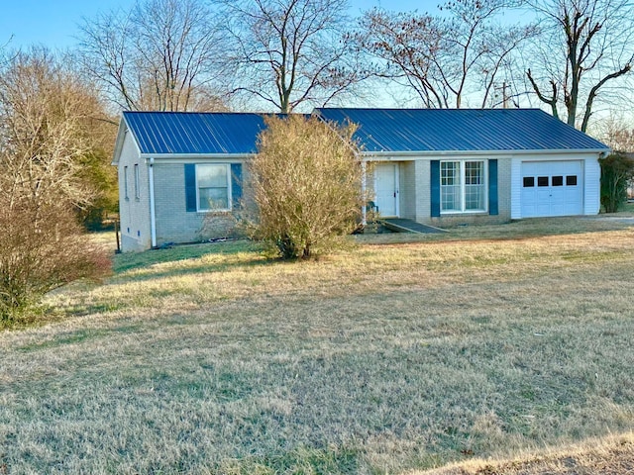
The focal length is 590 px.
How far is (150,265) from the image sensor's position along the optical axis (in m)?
13.0

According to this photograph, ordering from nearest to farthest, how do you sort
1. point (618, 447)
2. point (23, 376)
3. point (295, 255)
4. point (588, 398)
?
point (618, 447), point (588, 398), point (23, 376), point (295, 255)

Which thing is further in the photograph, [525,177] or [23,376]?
[525,177]

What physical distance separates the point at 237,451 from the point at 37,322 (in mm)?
5158

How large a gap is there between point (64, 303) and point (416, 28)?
98.0 feet

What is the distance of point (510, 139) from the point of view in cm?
2077

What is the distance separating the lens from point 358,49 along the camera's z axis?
33.8 m

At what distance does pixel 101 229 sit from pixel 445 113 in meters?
20.7

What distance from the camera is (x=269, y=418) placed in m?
4.11

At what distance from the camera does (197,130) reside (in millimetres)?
18781

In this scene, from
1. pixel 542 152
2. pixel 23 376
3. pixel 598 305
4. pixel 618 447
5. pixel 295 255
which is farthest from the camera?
pixel 542 152

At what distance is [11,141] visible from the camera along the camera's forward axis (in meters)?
24.0

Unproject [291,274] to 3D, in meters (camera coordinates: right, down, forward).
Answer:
(-0.46, 0.67, 10.55)

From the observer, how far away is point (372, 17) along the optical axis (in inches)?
1328

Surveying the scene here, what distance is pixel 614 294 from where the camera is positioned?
312 inches

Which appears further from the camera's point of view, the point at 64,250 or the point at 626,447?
the point at 64,250

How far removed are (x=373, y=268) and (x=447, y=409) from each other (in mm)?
6929

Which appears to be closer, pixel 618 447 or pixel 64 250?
pixel 618 447

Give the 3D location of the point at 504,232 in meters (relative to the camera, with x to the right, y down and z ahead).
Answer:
(5.43, -0.16, 16.95)

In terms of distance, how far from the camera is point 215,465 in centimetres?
345

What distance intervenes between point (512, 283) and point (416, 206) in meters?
10.4

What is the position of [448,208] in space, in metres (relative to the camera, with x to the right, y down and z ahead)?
(4.48, -1.00, 19.97)

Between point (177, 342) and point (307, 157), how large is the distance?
5824 millimetres
